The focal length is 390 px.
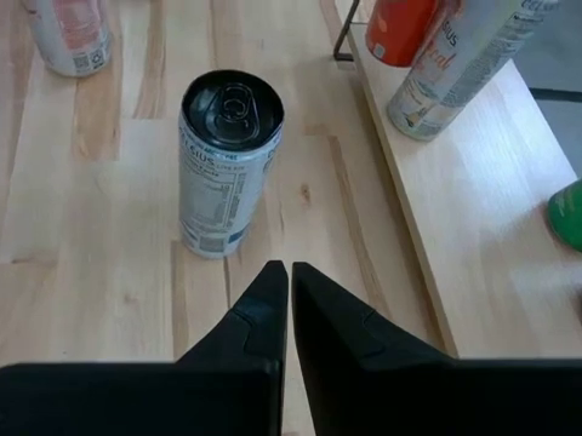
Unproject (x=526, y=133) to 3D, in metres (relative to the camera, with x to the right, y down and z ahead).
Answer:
(0.243, -0.087, 0.424)

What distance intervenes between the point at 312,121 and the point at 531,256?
239 mm

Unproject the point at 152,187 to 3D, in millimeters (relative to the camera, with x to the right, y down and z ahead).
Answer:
(-124, -28, 344)

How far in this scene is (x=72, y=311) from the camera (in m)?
0.283

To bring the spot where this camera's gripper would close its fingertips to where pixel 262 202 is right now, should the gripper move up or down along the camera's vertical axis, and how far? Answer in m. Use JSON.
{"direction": "up", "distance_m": 0.032}

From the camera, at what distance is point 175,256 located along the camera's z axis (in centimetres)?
32.2

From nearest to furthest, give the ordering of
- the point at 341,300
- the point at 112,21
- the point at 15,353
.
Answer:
1. the point at 341,300
2. the point at 15,353
3. the point at 112,21

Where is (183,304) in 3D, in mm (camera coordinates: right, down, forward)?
(-85, 69, 307)

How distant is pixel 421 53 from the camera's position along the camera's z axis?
0.334 meters

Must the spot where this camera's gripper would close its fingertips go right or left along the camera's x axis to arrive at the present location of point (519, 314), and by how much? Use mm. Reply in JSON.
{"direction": "right", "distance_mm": 178}

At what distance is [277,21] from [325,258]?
310 millimetres

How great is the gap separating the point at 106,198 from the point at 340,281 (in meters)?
0.216

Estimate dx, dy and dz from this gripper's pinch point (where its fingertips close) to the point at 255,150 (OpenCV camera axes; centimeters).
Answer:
(-2.1, -5.2, 9.2)

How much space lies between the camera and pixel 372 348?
0.063m

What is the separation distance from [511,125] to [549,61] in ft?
6.866

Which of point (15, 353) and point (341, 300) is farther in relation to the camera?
point (15, 353)

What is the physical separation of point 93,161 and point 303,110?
0.718ft

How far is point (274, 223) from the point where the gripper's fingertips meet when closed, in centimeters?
24.9

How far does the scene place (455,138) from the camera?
39.6 centimetres

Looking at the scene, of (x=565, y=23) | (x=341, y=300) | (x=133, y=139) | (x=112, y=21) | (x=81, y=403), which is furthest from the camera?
(x=565, y=23)

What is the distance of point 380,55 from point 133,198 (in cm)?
26.3

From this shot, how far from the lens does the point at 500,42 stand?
0.926 ft

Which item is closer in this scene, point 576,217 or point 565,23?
point 576,217

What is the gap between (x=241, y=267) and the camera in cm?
33.2

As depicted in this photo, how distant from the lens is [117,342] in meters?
0.283

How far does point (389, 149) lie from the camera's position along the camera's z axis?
373 millimetres

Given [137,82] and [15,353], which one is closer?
[15,353]
